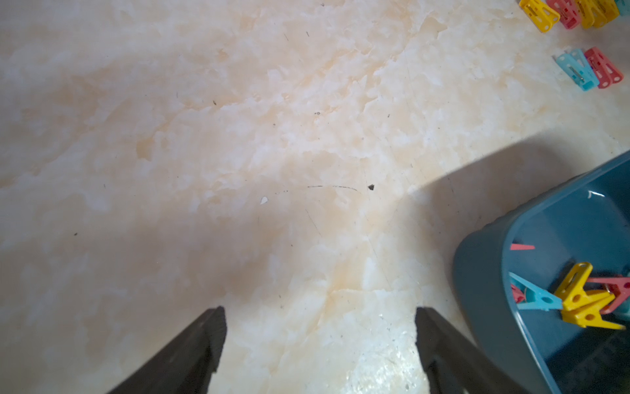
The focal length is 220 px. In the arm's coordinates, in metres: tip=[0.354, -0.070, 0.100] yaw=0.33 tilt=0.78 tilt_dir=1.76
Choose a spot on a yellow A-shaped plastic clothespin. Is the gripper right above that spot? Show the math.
Yellow A-shaped plastic clothespin: pixel (569, 292)
Where the gripper would land: (300, 295)
Offset right in the picture: about 0.244 m
Offset up in the picture: about -0.001 m
Picture right, in the arm's axes = (cos(yaw), sin(yaw)) = (cos(0.33), sin(0.33)) = (0.946, 0.324)
Picture up, in the arm's axes = (-sin(yaw), cos(yaw)) = (-0.324, 0.946)
Move = offset right * picture right + offset up * picture up = 0.244 * (0.946, 0.324) + (-0.001) * (-0.324, 0.946) = (0.231, 0.078) m
Goal = tip + move = (0.354, -0.070) + (0.231, 0.078) = (0.585, 0.008) m
Distance to move = sqrt(0.231^2 + 0.078^2) = 0.244 m
Lined up (within 0.02 m)? 0.244 >= 0.02, so no
